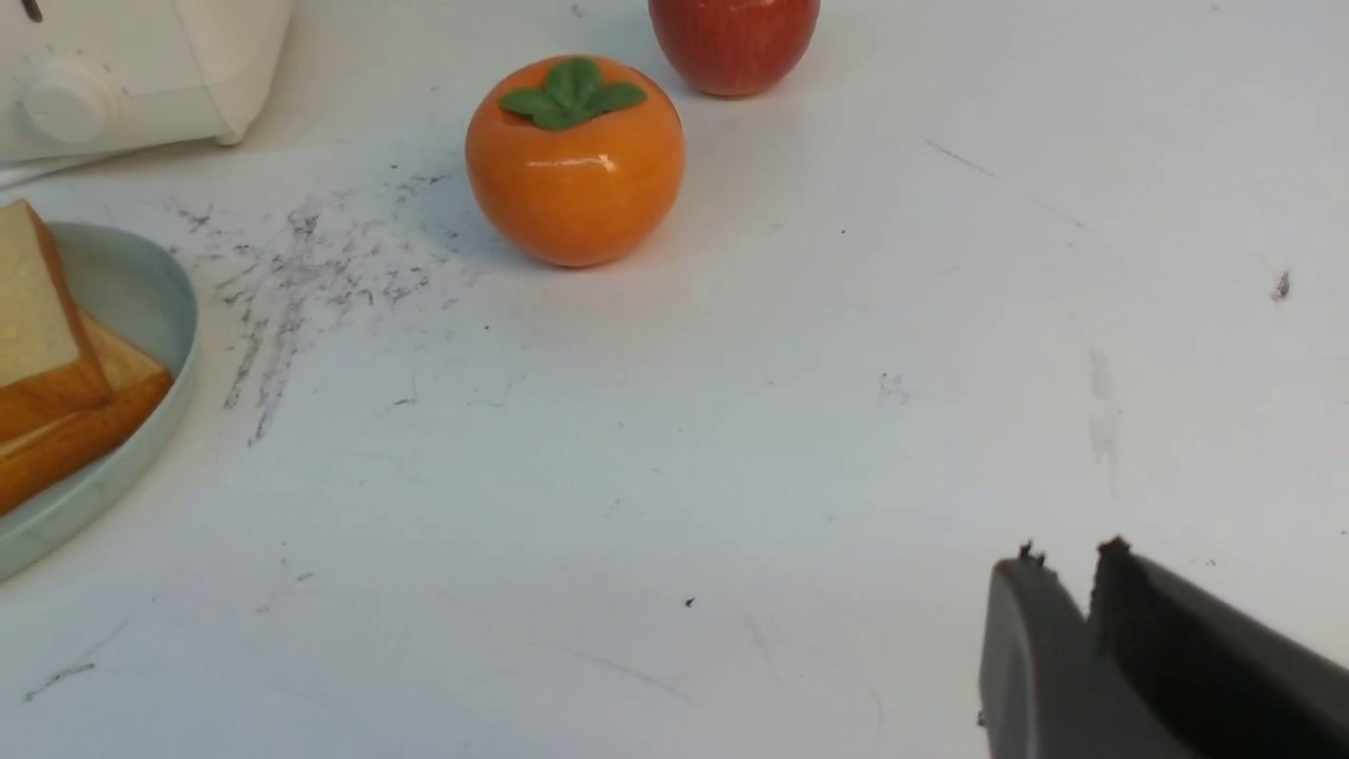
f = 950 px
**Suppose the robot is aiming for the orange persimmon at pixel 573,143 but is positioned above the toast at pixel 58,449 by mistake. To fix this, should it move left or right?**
Right

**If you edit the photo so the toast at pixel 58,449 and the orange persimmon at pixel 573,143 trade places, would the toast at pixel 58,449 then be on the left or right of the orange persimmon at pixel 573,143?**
Right

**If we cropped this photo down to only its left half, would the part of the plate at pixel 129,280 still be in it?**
Yes

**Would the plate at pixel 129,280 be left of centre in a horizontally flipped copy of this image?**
No

